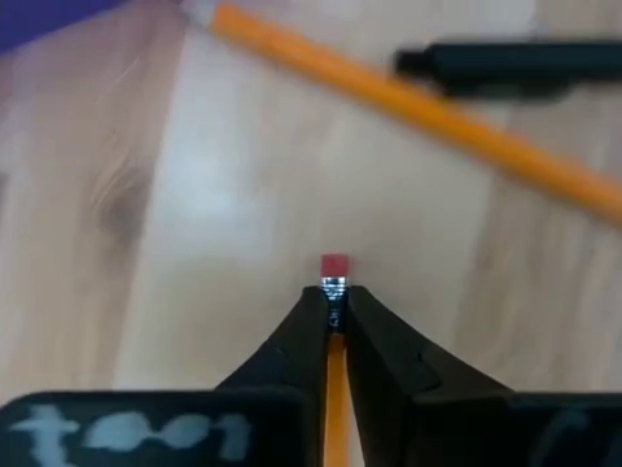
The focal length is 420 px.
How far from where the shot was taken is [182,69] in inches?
4.31

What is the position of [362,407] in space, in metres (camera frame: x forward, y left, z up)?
(0.084, -0.010, -0.035)

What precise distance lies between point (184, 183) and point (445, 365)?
0.259ft

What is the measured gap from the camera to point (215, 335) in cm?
11.4

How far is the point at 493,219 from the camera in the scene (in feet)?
0.346

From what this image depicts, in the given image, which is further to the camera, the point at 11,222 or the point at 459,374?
the point at 11,222

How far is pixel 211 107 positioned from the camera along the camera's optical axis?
110mm

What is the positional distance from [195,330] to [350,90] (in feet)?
0.249

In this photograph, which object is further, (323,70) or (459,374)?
(323,70)

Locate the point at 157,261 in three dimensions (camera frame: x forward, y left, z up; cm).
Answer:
(11.4, 4.2, -0.8)

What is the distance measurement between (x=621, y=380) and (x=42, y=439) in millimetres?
125

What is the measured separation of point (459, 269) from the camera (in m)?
0.107

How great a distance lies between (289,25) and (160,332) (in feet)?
0.291

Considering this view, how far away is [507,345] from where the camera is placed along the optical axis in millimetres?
108

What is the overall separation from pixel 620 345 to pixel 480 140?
6.2 centimetres

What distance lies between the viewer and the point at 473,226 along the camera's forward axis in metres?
0.106

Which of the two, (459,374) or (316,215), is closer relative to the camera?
(459,374)

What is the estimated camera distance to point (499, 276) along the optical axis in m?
0.106

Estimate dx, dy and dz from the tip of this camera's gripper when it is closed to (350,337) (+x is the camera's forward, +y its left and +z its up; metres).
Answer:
(-0.020, -0.001, -0.002)

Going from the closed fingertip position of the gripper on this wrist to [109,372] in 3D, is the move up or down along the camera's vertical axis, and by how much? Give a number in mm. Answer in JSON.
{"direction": "down", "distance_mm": 20}

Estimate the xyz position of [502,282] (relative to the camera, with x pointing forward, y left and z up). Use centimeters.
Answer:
(10.6, -4.8, -1.2)

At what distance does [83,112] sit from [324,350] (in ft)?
0.305

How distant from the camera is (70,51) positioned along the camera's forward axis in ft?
0.367

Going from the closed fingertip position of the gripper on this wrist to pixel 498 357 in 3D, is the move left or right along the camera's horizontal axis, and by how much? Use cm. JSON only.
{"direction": "right", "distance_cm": 4.0}

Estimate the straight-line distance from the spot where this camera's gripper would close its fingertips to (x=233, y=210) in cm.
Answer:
3.8
